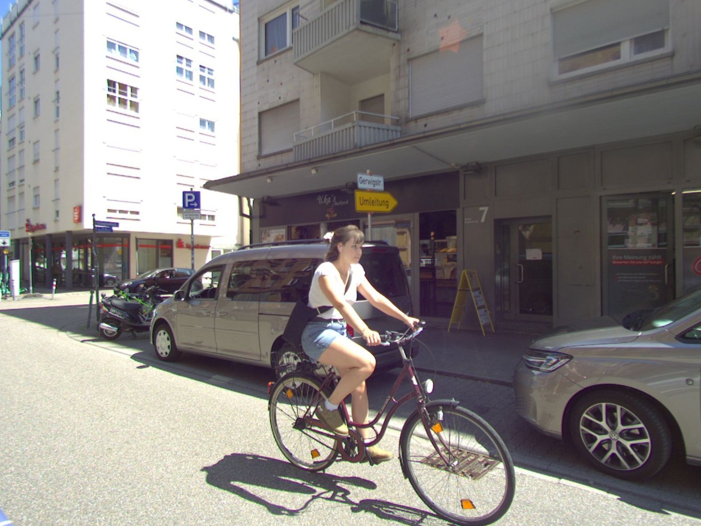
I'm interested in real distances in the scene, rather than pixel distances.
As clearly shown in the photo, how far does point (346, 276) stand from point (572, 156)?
6.92 meters

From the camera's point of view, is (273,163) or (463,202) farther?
(273,163)

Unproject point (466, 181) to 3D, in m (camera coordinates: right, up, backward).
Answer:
(2.44, 1.68, -9.72)

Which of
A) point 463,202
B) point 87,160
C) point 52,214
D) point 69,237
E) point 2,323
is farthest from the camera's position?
point 69,237

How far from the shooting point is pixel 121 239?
1030 inches

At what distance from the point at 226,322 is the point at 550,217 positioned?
659cm

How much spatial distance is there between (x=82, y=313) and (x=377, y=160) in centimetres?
1124

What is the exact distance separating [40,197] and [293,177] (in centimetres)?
2352

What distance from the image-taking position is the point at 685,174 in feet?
24.5

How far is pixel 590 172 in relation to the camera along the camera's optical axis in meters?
8.30

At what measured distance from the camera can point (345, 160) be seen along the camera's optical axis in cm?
958

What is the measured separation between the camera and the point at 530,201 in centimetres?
894

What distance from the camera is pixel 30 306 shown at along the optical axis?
1710cm

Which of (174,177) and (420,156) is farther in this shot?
(174,177)

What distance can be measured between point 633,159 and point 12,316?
16.5m

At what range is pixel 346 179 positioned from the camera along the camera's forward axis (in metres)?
11.2

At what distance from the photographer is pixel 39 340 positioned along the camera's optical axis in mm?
9198

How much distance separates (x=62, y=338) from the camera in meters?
9.66

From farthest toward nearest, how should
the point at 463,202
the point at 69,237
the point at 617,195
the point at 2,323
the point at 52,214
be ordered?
1. the point at 69,237
2. the point at 52,214
3. the point at 2,323
4. the point at 463,202
5. the point at 617,195

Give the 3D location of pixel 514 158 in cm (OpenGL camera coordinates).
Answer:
(319, 198, -903)

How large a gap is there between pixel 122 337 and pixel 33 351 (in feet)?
5.08

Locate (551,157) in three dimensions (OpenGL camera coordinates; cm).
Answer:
(375, 193, -873)
